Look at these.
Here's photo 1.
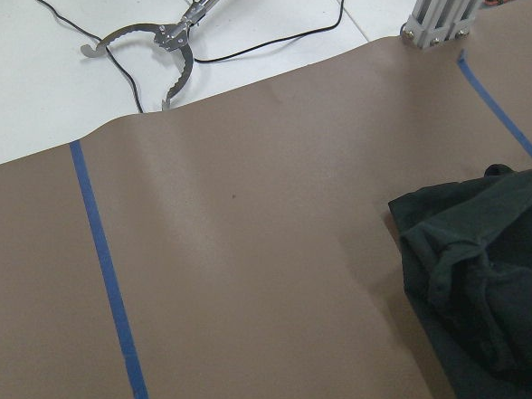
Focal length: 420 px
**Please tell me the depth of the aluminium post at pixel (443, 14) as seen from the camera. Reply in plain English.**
From where the picture was taken, the aluminium post at pixel (443, 14) is about 428 mm away.

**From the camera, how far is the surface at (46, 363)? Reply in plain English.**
Seen from the camera, the surface at (46, 363) lies at a depth of 311 mm.

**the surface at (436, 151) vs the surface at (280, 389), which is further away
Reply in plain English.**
In terms of distance to the camera, between the surface at (436, 151) and the surface at (280, 389) the larger belongs to the surface at (436, 151).

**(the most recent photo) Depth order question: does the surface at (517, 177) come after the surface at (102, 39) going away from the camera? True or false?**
false

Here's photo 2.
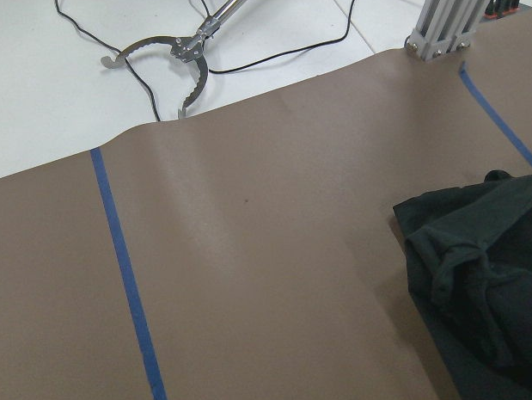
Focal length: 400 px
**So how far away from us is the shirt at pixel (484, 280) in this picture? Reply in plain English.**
The distance between the lens and the shirt at pixel (484, 280) is 291 mm.

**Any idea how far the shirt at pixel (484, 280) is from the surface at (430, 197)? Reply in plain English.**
In the real scene, the shirt at pixel (484, 280) and the surface at (430, 197) are separated by 97 mm, point to point.

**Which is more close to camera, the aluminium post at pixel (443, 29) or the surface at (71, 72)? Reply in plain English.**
When the aluminium post at pixel (443, 29) and the surface at (71, 72) are compared by distance to the camera, the closer is the aluminium post at pixel (443, 29).

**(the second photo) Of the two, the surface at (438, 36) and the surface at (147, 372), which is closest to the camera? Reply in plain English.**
Of the surface at (438, 36) and the surface at (147, 372), the camera is closer to the surface at (147, 372).

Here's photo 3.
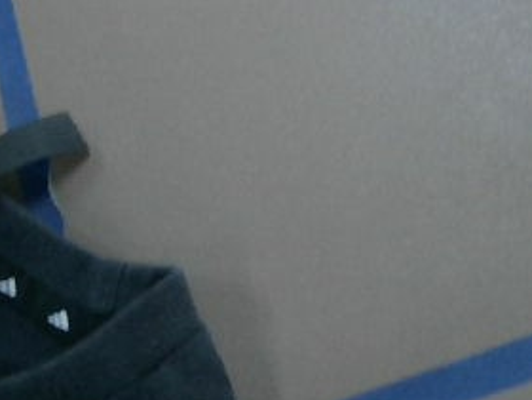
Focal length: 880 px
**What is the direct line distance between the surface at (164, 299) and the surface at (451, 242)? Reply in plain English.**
The surface at (164, 299) and the surface at (451, 242) sit about 71 mm from each other.

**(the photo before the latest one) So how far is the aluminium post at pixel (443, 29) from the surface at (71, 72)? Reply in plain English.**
The aluminium post at pixel (443, 29) and the surface at (71, 72) are 509 mm apart.

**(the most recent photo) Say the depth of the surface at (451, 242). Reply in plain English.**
Measured from the camera, the surface at (451, 242) is 218 mm away.

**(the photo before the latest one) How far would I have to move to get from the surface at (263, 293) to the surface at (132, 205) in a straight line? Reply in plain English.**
The Euclidean distance from the surface at (263, 293) to the surface at (132, 205) measures 149 mm.

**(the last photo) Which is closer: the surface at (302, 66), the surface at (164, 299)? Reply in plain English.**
Checking the surface at (302, 66) against the surface at (164, 299), the one with less depth is the surface at (164, 299).

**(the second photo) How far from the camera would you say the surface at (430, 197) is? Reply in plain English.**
From where the picture was taken, the surface at (430, 197) is about 365 mm away.

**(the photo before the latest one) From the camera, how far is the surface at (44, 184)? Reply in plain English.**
The distance from the camera to the surface at (44, 184) comes out to 389 mm.

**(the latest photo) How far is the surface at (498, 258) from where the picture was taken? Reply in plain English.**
The surface at (498, 258) is at a depth of 215 mm.

